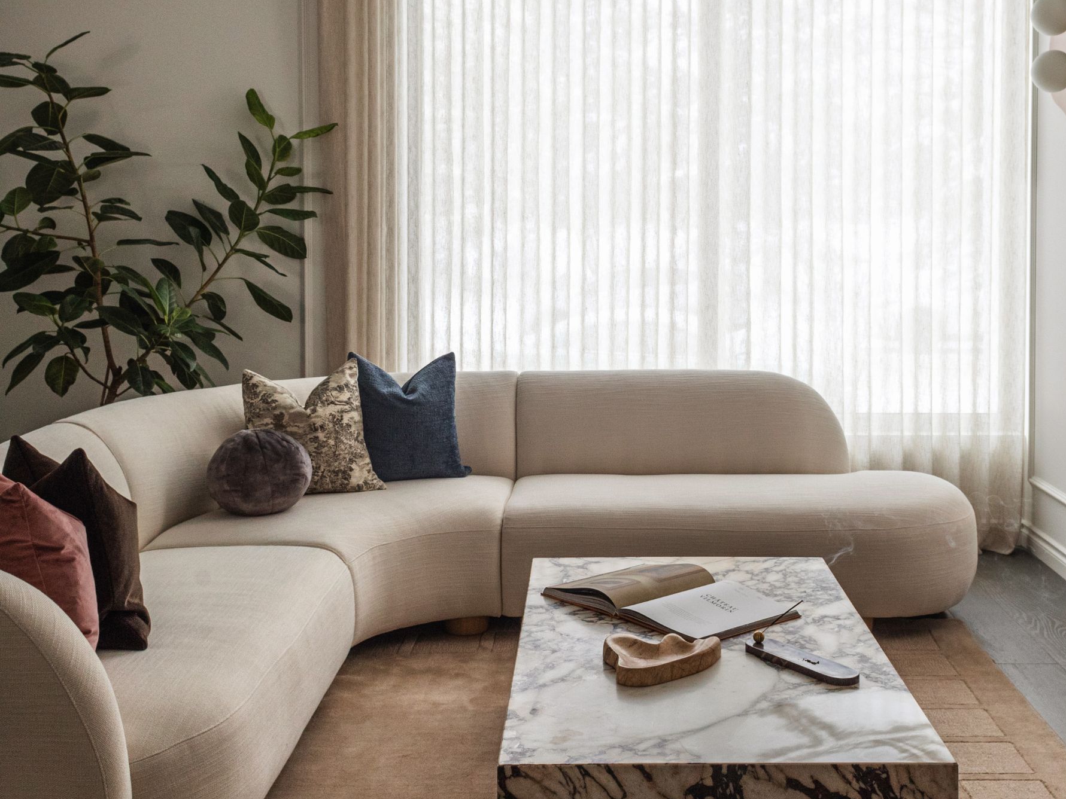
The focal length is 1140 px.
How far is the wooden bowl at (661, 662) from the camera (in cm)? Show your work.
Opposite edges: (602, 657), (720, 659)
True size ≈ 21.2 cm
Apparent size = √((720 - 602)² + (659 - 657)²) = 118 px
Distance from the camera = focal length · true size / apparent size = 1140 · 21.2 / 118 = 204.8 cm
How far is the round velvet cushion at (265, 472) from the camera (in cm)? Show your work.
Opposite edges: (206, 472), (312, 472)
True size ≈ 30.2 cm
Apparent size = 312 - 206 = 106 px
Distance from the camera = focal length · true size / apparent size = 1140 · 30.2 / 106 = 324.8 cm
